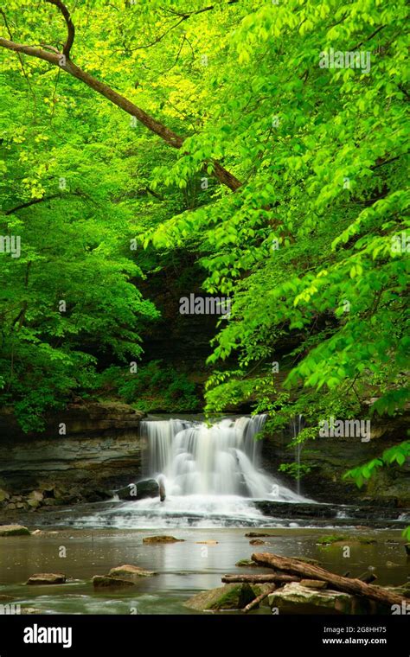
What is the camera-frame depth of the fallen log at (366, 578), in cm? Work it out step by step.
Opposite edges: (358, 578), (377, 578)
Physical size across the line of sight ≈ 23.8 cm
Apparent size = 377 − 358 = 19 px
Focal length ≈ 760 px
Distance = focal length × physical size ÷ apparent size = 760 × 23.8 ÷ 19 = 952.0 cm
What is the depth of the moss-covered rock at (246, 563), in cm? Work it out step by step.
Opposite edges: (235, 563), (255, 563)
Physical size across the line of sight ≈ 32.4 cm
Apparent size = 255 − 235 = 20 px
Distance = focal length × physical size ÷ apparent size = 760 × 32.4 ÷ 20 = 1231.2 cm
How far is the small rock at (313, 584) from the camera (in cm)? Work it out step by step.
Opposite edges: (299, 582), (326, 586)
Physical size across the line of sight ≈ 33.8 cm
Apparent size = √((326 − 299)² + (586 − 582)²) = 27 px
Distance = focal length × physical size ÷ apparent size = 760 × 33.8 ÷ 27 = 951.4 cm
